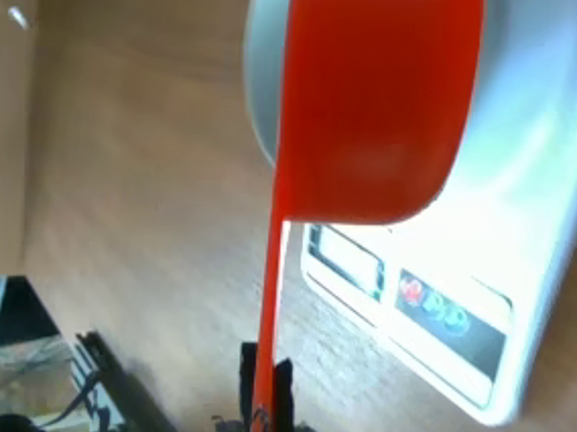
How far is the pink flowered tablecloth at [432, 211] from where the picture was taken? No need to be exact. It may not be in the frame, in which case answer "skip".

skip

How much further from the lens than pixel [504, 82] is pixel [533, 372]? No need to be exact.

The depth of pixel [533, 372] exceeds that of pixel [504, 82] by 4 cm.

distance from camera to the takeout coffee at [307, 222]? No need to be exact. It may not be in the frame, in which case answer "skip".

skip

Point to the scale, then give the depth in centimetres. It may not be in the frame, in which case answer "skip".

[527, 218], 26 cm

